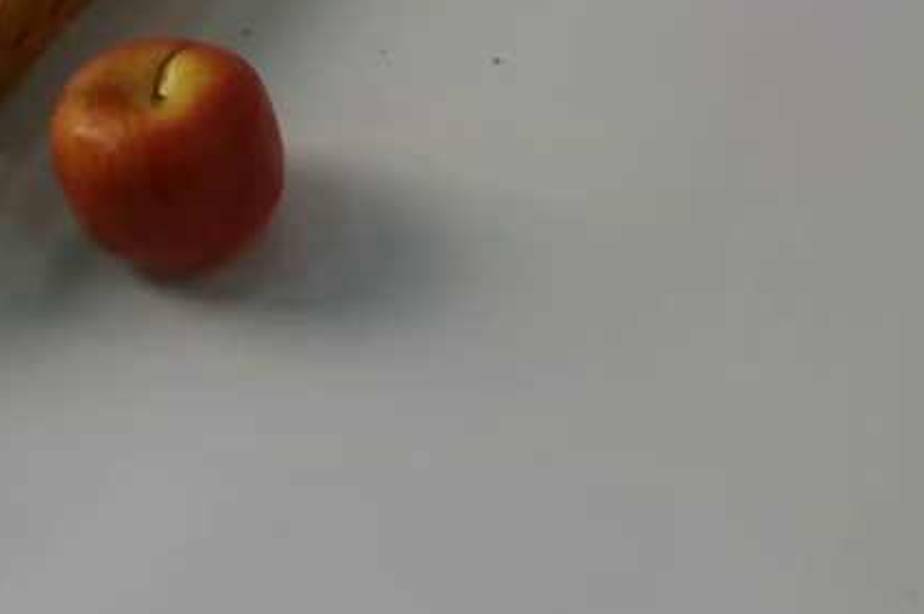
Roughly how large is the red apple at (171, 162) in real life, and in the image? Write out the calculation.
True size ≈ 8.3 cm
Opposite edges: (132, 44), (206, 267)
Size in pixels = √((206 - 132)² + (267 - 44)²) = 235 px
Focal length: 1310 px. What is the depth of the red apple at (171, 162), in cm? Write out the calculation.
Distance from the camera = focal length × true size / size in pixels = 1310 × 8.3 / 235 = 46.3 cm
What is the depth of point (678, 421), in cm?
42.8
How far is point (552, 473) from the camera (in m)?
0.42
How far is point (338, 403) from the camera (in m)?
0.44
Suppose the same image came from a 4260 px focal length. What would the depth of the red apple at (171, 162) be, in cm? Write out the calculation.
Distance from the camera = focal length × true size / size in pixels = 4260 × 8.3 / 235 = 150.5 cm
